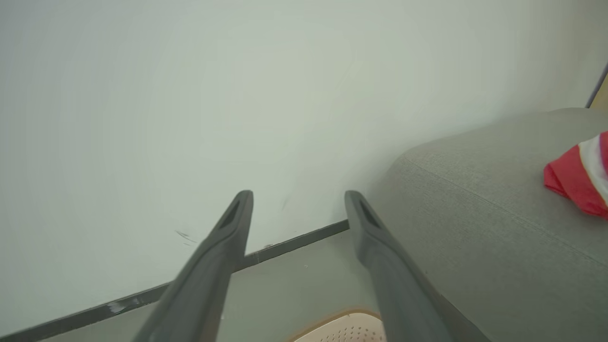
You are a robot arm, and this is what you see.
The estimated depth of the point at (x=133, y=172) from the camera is 42.1 centimetres.
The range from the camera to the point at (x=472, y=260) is 38.1 centimetres.
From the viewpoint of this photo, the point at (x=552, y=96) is 100.7 centimetres away.
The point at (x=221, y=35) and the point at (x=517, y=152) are 59.9 centimetres apart.
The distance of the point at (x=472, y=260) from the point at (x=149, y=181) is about 59.6 centimetres.
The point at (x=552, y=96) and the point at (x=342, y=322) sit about 138.3 centimetres from each other.
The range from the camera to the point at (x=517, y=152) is 44.6 centimetres.
